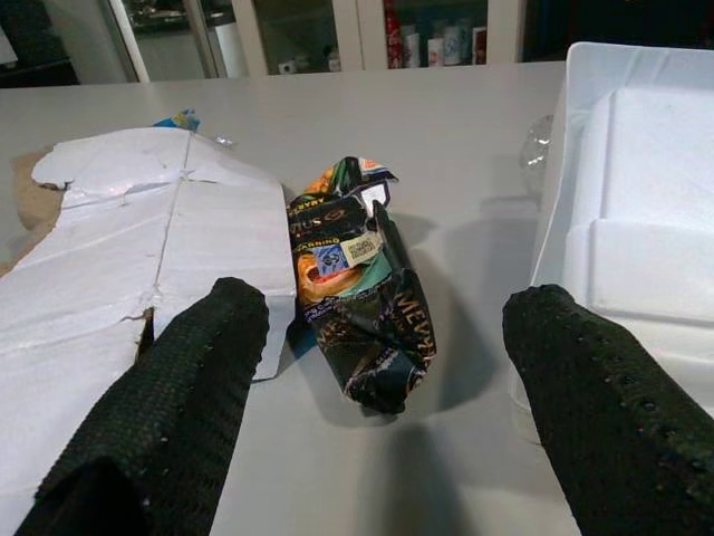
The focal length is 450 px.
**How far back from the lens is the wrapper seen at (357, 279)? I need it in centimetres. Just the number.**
17.5

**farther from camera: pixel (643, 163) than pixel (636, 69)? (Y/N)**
N

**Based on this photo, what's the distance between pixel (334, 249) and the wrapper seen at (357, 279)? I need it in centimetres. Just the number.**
2.4

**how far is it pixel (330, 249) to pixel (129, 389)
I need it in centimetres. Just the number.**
13.4

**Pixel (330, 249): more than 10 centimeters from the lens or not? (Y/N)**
Y

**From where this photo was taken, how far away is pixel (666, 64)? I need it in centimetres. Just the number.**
16.8

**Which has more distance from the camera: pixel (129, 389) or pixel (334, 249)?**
pixel (334, 249)

